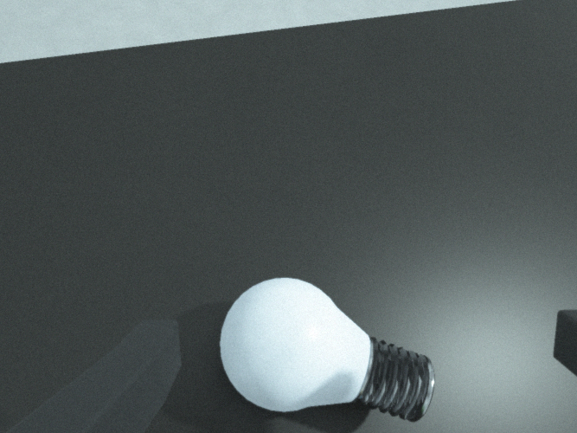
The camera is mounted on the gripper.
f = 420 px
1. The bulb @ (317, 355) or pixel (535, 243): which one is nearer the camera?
The bulb @ (317, 355)
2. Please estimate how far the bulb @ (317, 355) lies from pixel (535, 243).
About 16.4 centimetres
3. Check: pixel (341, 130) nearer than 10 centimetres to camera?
No
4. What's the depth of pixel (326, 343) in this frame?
About 14.5 centimetres
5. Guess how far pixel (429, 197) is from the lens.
About 23.9 centimetres
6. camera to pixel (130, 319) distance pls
About 17.9 centimetres
